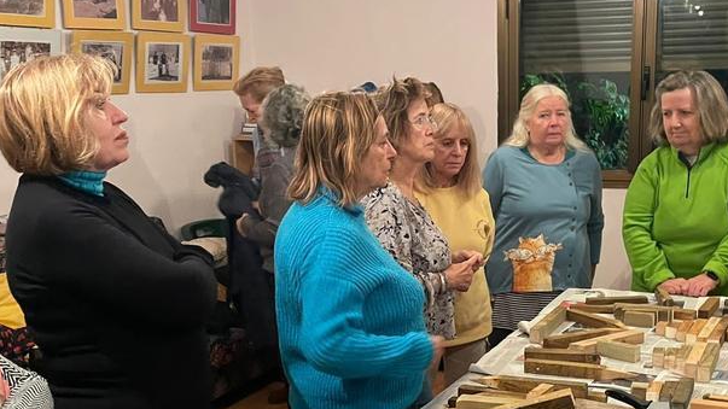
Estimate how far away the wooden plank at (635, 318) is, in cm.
242.0
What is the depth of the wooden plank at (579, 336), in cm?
221.9
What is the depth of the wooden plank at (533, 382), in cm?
186.8
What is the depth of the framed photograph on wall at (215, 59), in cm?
509.0
